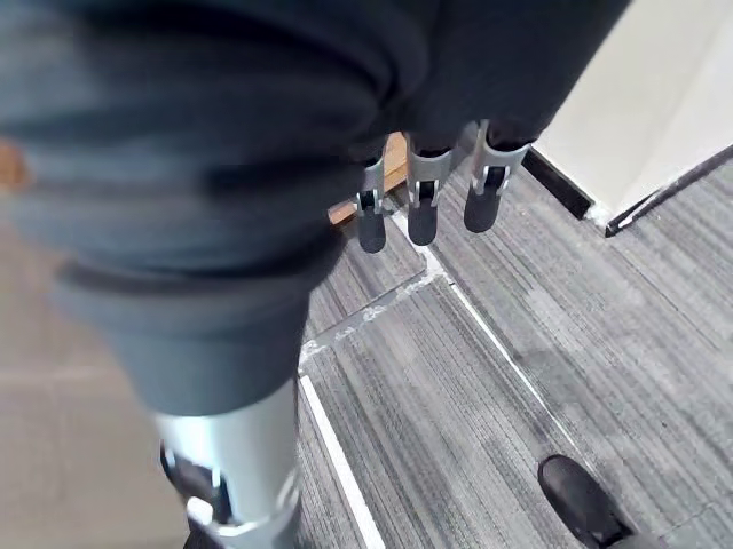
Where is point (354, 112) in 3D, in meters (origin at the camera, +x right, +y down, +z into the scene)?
(0.001, -0.032, 0.065)

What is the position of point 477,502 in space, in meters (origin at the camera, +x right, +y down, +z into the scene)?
(0.214, 0.352, 0.604)

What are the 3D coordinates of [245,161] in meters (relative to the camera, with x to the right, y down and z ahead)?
(-0.016, -0.020, 0.055)

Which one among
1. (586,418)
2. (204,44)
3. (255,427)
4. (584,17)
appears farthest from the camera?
(586,418)

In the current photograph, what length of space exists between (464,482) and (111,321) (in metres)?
0.677

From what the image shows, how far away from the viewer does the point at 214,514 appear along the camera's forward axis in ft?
0.371

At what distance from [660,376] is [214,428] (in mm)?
715

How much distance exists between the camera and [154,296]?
0.228 feet

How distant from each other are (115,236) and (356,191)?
0.046 metres

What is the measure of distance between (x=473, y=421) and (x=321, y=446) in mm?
299

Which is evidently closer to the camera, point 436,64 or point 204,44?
point 204,44

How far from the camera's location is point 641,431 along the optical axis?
0.561 meters

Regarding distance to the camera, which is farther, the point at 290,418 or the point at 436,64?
the point at 290,418

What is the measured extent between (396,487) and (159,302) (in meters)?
0.686

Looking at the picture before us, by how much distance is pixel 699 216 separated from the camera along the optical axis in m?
0.605

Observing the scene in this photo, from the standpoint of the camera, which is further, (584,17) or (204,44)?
(584,17)

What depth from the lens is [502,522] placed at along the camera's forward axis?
57.9 cm

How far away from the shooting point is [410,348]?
28.50 inches

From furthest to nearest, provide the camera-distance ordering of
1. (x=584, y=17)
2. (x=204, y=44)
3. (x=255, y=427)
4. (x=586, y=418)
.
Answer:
(x=586, y=418)
(x=255, y=427)
(x=584, y=17)
(x=204, y=44)

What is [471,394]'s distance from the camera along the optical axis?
2.158 ft

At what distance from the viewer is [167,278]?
0.069 metres

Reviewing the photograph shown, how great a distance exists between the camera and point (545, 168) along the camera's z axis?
717 millimetres

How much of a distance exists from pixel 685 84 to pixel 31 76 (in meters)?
0.733
